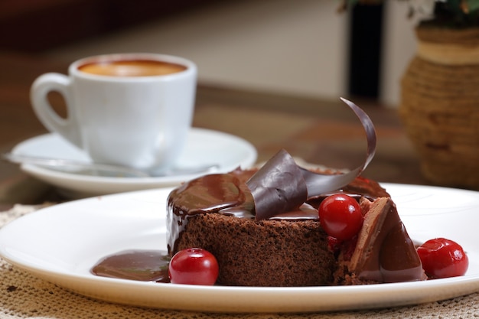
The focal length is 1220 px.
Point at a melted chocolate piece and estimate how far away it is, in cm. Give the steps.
Location: (385, 248)
Edge pixels: (374, 201), (393, 281)
Apparent size = √((393 - 374)² + (281 - 201)²) = 82 px
Real size ≈ 3.0 cm
Distance from the camera = focal length · real size / apparent size = 1220 · 3.0 / 82 = 44.6 cm
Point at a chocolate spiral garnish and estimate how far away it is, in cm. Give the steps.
Location: (301, 180)
Edge pixels: (254, 202), (375, 136)
Apparent size = √((375 - 254)² + (202 - 136)²) = 138 px
Real size ≈ 5.3 cm
Distance from the camera = focal length · real size / apparent size = 1220 · 5.3 / 138 = 46.9 cm
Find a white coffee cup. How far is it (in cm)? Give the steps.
Location: (122, 107)
Edge pixels: (32, 101), (193, 112)
Apparent size = √((193 - 32)² + (112 - 101)²) = 161 px
Real size ≈ 8.5 cm
Distance from the camera = focal length · real size / apparent size = 1220 · 8.5 / 161 = 64.4 cm
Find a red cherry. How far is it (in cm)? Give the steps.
Location: (443, 258)
Edge pixels: (417, 250), (467, 265)
Apparent size = √((467 - 417)² + (265 - 250)²) = 52 px
Real size ≈ 2.0 cm
Distance from the camera = focal length · real size / apparent size = 1220 · 2.0 / 52 = 46.9 cm
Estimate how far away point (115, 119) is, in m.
0.632
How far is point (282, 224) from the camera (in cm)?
46.2
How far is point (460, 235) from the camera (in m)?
0.502
